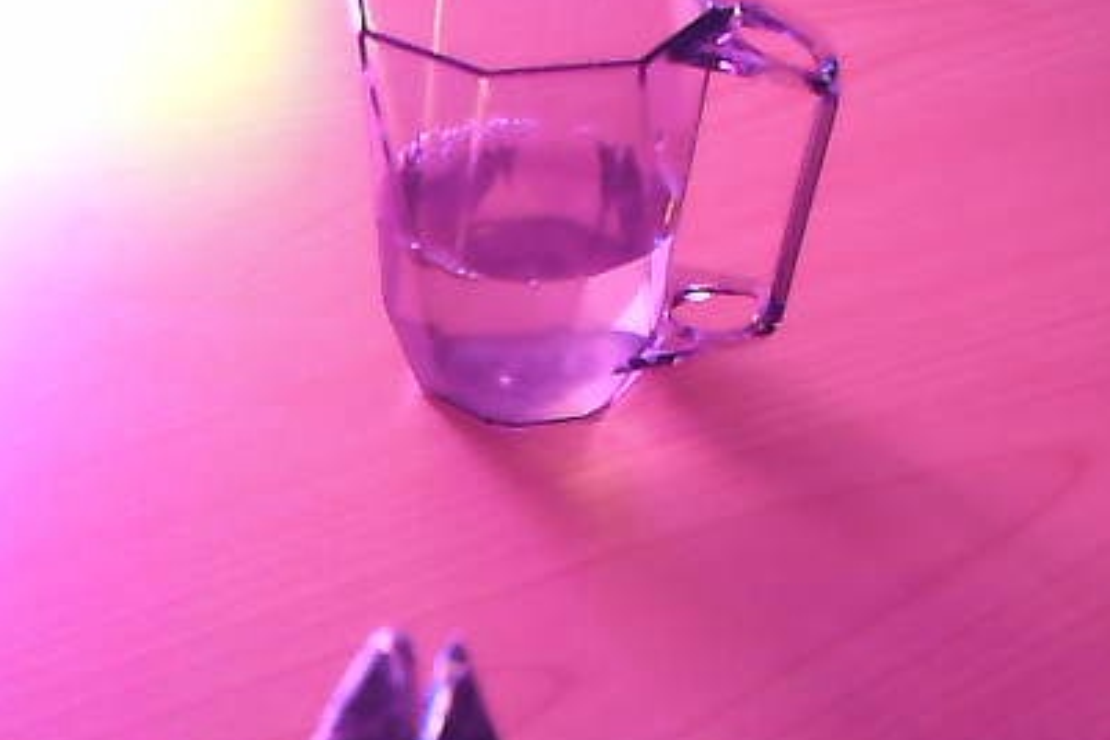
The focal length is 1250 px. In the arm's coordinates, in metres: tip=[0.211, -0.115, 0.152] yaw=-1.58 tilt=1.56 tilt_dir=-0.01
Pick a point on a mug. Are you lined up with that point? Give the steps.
Mug: pixel (539, 189)
Spot straight below the gripper: below the picture
Gap right in the picture ≈ 0.004 m
Gap up in the picture ≈ 0.166 m
Picture right, in the arm's axes = (cos(yaw), sin(yaw)) = (cos(-1.58), sin(-1.58)) = (-0.009, -1.000)
Picture up, in the arm's axes = (-sin(yaw), cos(yaw)) = (1.000, -0.009)
Move = gap right · picture right + gap up · picture up = 0.004 · (-0.009, -1.000) + 0.166 · (1.000, -0.009) = (0.166, -0.005) m
New position = tip + move = (0.211, -0.115) + (0.166, -0.005) = (0.377, -0.120) m
Length of the move = √(0.166² + (-0.005)²) = 0.166 m
Lined up (within 0.02 m)? 0.166 ≥ 0.02, so no
